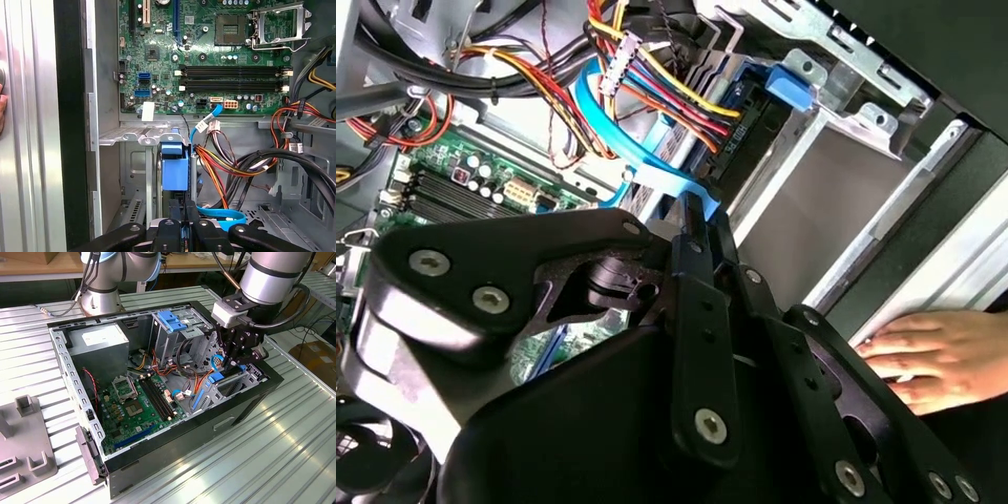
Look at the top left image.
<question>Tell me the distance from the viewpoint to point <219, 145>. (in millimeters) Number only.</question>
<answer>293</answer>
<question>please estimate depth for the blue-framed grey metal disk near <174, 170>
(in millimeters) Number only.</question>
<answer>170</answer>
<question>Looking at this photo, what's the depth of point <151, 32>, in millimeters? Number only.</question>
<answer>293</answer>
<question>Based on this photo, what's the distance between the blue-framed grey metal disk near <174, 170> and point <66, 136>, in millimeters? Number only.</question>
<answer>87</answer>
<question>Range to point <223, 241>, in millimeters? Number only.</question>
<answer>92</answer>
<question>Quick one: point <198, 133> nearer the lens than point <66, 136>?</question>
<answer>no</answer>
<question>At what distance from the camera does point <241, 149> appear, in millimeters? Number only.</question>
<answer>319</answer>
